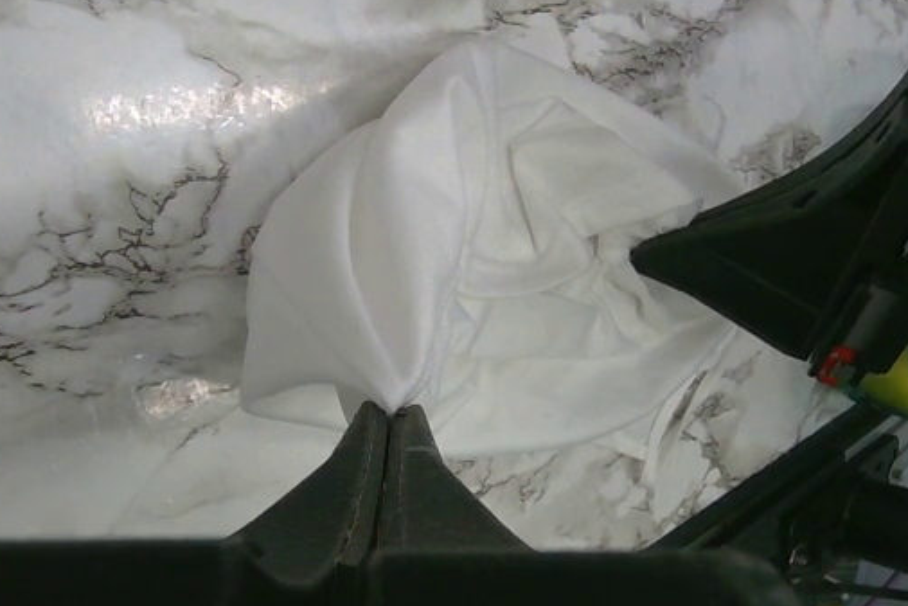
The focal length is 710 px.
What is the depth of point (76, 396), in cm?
19.6
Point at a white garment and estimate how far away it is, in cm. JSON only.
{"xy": [441, 267], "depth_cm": 19.6}
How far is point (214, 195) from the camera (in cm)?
21.3
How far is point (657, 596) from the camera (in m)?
0.032
